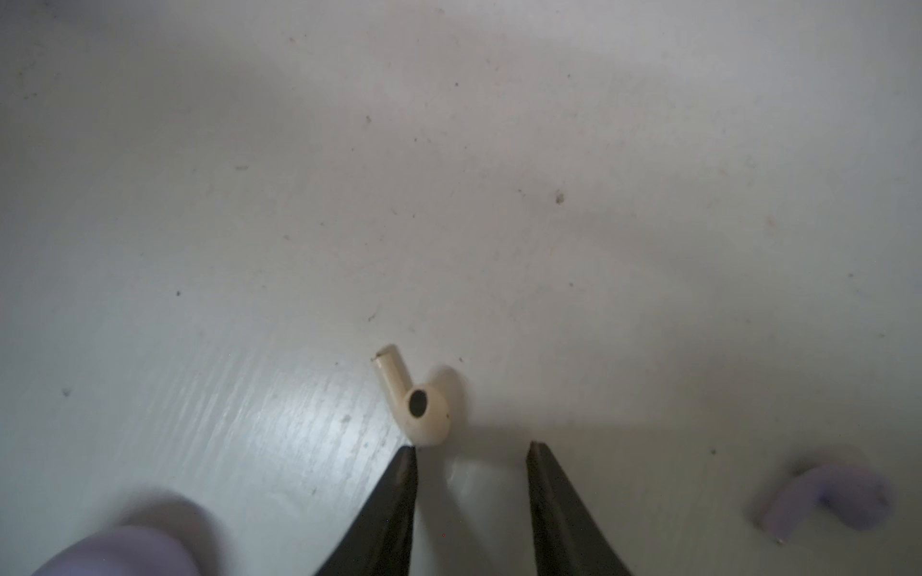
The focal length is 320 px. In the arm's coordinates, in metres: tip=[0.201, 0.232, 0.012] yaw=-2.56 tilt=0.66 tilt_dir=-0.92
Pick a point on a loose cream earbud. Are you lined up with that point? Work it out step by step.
Loose cream earbud: at (419, 403)
Going straight down, the gripper lands at: (470, 457)
Offset right in the image ≈ -0.016 m
Offset up in the image ≈ 0.015 m
Image right, in the arm's axes = (cos(yaw), sin(yaw)) = (cos(-2.56), sin(-2.56)) = (-0.836, -0.549)
Image up, in the arm's axes = (-sin(yaw), cos(yaw)) = (0.549, -0.836)
Move = offset right × image right + offset up × image up = -0.016 × (-0.836, -0.549) + 0.015 × (0.549, -0.836) = (0.022, -0.004) m
Goal = tip + move = (0.201, 0.232) + (0.022, -0.004) = (0.223, 0.228) m
Length of the move = √(0.022² + (-0.004)²) = 0.022 m
Lined up (within 0.02 m)? 0.022 ≥ 0.02, so no
